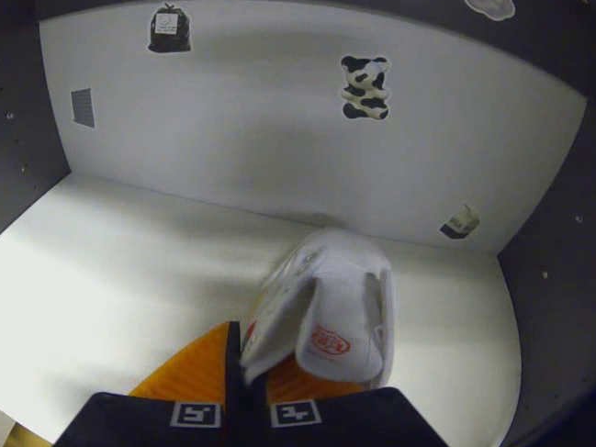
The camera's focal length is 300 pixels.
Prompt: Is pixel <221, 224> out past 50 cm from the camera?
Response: No

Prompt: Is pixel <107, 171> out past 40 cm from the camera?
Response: No

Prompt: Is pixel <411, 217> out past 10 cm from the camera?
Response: Yes

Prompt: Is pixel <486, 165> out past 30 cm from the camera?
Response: No

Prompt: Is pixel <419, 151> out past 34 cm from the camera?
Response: No

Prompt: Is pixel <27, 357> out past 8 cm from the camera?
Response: Yes

